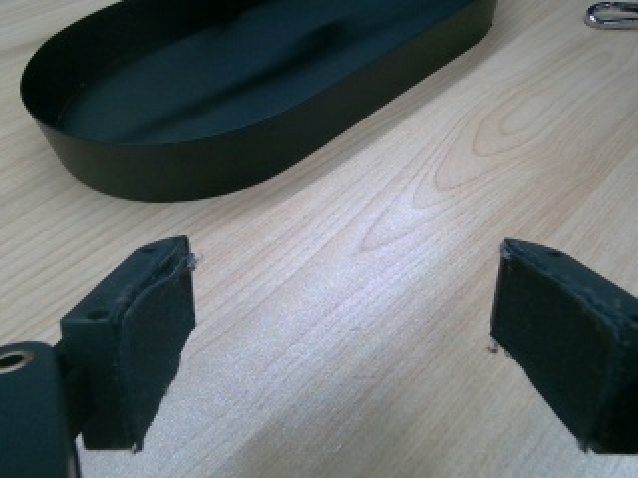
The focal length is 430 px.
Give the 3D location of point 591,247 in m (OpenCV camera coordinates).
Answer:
(0.099, 0.003, 0.161)

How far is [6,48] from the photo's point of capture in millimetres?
279

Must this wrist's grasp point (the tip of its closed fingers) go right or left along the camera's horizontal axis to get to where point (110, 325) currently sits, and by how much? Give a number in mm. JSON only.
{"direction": "left", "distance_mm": 37}

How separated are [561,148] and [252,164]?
0.452 feet

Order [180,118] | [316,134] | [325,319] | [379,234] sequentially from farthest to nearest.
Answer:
1. [180,118]
2. [316,134]
3. [379,234]
4. [325,319]

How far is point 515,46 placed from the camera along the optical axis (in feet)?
0.846

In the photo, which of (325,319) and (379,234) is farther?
(379,234)

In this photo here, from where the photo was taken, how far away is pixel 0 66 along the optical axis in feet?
0.866

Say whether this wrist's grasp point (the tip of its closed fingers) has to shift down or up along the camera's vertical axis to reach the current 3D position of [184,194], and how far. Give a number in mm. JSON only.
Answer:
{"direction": "up", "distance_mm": 26}

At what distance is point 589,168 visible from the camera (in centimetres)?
18.8

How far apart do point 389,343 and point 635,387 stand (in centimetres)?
7.7

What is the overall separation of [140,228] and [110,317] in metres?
0.116

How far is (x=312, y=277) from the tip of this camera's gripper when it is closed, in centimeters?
4.3

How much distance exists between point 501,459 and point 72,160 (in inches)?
7.44

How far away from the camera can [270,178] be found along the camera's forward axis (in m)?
0.190

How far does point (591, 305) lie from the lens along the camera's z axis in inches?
2.77

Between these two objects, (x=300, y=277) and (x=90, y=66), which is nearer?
(x=300, y=277)

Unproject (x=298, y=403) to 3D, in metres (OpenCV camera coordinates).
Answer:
(-0.006, 0.049, 0.127)

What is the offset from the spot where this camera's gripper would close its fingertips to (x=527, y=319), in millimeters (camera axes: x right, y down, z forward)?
(36, 9, -26)

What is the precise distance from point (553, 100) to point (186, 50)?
0.689ft

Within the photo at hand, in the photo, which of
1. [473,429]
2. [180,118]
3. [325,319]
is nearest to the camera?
[473,429]

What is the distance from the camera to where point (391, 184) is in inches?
7.32

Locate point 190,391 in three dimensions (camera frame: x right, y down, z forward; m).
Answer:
(-0.039, 0.047, 0.130)

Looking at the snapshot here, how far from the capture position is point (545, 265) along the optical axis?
84mm

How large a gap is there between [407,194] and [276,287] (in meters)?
0.069

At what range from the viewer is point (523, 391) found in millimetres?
128

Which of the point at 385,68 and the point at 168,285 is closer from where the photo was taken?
the point at 168,285
